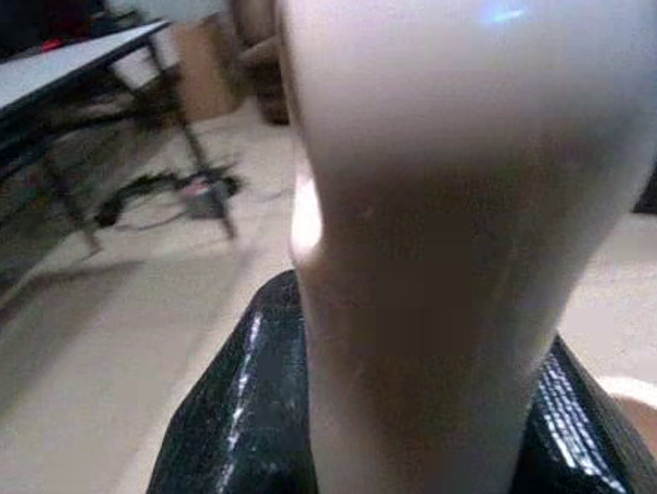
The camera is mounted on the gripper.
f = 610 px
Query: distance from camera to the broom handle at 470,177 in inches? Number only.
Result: 2.0
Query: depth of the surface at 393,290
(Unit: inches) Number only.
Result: 2.4
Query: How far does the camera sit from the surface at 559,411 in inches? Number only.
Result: 2.5
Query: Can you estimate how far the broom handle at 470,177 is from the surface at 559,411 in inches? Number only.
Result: 1.1
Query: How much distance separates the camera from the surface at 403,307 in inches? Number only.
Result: 2.4
